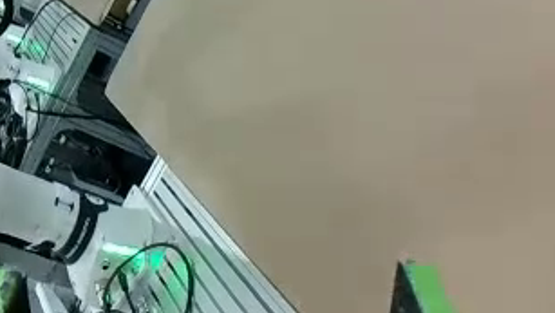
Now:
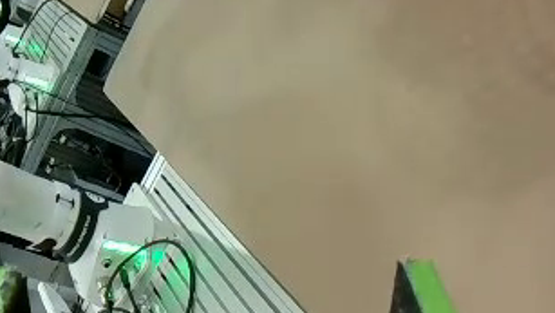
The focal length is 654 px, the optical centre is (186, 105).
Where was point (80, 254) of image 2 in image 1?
[79, 255]
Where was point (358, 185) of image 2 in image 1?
[359, 193]
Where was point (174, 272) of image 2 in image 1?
[172, 275]
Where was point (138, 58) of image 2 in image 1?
[140, 62]
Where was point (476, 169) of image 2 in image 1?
[478, 179]
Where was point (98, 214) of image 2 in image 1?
[97, 216]
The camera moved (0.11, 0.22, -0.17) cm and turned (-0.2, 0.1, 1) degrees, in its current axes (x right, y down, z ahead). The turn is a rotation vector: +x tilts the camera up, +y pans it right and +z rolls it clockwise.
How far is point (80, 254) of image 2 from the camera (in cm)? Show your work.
Same point in image 1: (79, 255)
Lens distortion: small
Without the rotation = (79, 255) rotated by (0.2, -0.1, -1) degrees = (81, 254)
Parallax in x = 81 - 80 = 1 px, too small to triangulate
Depth: about 113.0 cm
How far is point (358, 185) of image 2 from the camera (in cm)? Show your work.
Same point in image 1: (359, 193)
Lens distortion: small
Without the rotation = (359, 193) rotated by (0.2, -0.1, -1) degrees = (359, 188)
Parallax in y = 188 - 185 = 3 px, too small to triangulate
Depth: about 58.0 cm
